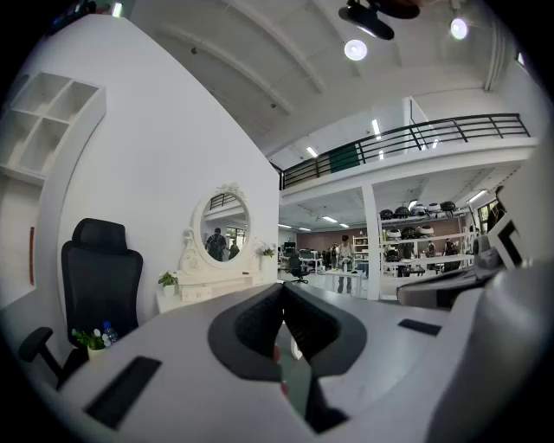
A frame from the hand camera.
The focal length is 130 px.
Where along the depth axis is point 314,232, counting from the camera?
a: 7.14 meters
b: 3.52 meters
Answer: a
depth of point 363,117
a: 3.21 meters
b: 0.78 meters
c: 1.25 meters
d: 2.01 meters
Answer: a
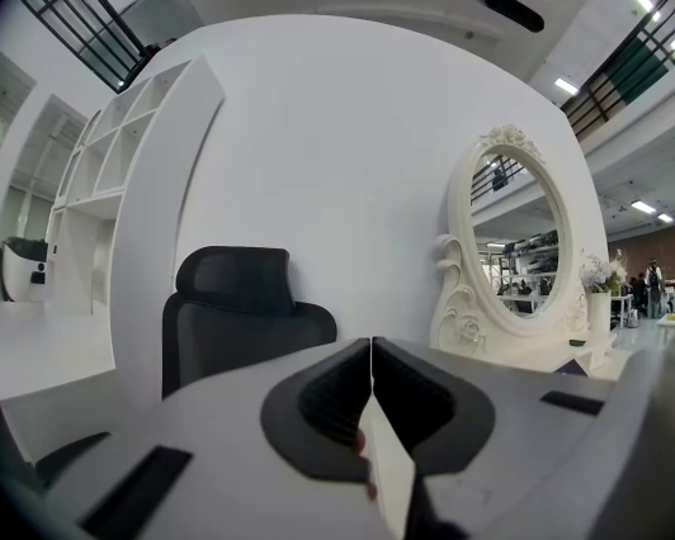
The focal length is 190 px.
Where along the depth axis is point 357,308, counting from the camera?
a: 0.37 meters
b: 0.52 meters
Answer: b
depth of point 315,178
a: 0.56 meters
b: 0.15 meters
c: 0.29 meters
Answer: a
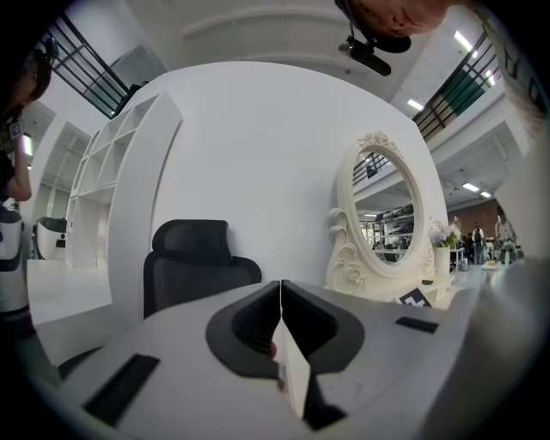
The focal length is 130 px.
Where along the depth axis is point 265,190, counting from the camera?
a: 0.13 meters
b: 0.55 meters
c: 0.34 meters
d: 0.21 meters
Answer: b
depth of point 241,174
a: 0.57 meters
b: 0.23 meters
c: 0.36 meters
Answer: a
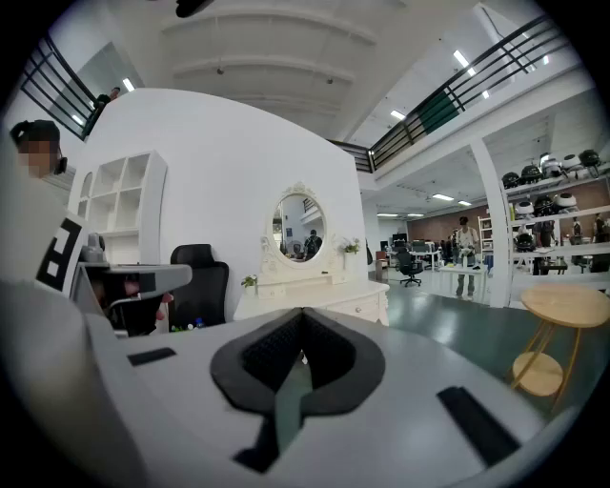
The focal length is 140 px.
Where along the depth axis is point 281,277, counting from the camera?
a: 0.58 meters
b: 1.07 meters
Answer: b
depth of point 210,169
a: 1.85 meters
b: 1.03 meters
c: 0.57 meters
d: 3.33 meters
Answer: b
